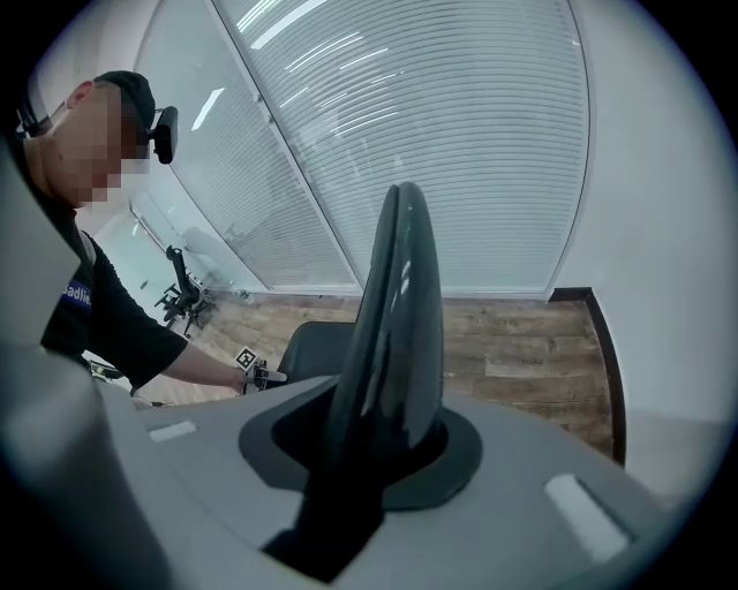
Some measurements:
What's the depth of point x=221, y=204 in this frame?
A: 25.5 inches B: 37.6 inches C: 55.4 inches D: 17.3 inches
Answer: B
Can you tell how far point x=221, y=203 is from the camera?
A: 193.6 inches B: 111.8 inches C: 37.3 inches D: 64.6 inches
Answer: C
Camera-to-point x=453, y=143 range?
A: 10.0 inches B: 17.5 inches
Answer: B
